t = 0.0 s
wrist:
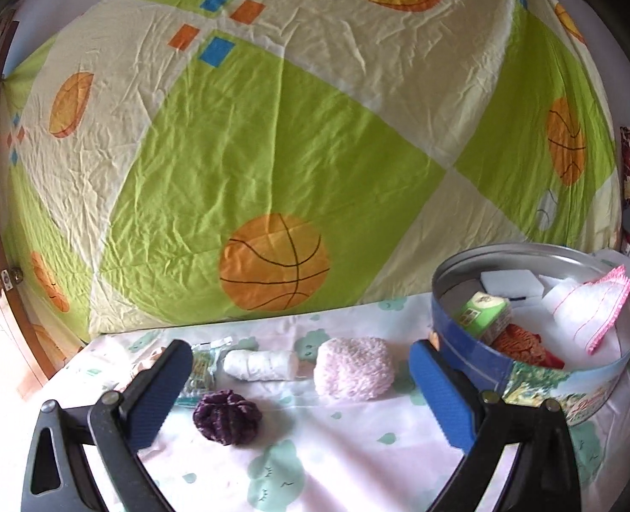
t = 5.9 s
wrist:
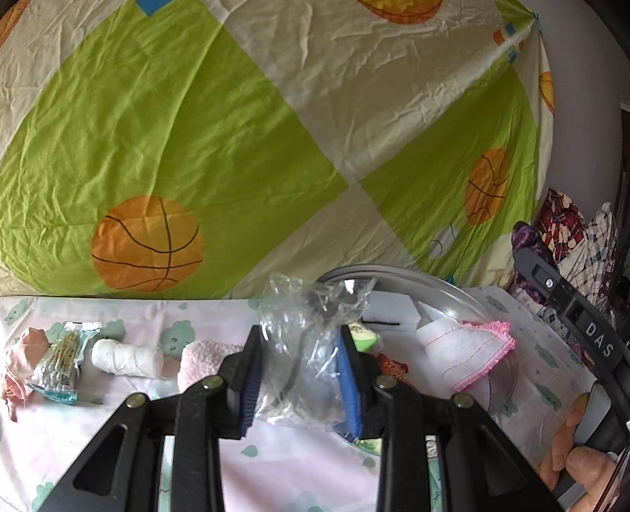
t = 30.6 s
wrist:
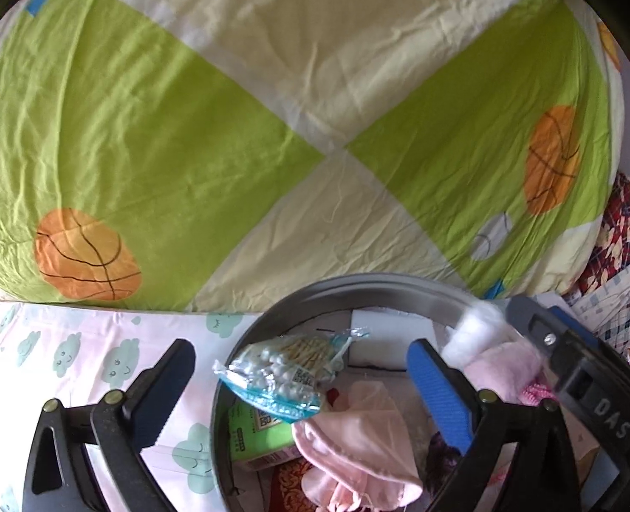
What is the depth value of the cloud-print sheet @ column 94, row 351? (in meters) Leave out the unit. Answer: 0.199
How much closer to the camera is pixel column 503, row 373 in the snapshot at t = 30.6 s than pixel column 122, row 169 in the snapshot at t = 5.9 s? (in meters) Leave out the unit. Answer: 0.059
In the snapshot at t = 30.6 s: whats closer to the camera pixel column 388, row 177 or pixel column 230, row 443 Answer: pixel column 230, row 443
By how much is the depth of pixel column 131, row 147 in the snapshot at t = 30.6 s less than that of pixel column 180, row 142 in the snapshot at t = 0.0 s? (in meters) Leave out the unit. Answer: 0.132
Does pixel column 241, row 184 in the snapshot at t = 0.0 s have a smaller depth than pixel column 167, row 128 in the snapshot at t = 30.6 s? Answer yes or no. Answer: No
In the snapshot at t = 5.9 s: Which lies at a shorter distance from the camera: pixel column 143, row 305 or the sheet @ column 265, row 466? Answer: sheet @ column 265, row 466
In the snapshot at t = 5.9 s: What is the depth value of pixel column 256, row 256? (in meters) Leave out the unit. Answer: 0.333
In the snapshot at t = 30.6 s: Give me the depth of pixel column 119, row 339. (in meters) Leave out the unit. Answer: 0.220
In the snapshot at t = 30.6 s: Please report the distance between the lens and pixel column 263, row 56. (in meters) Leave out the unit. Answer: 0.126
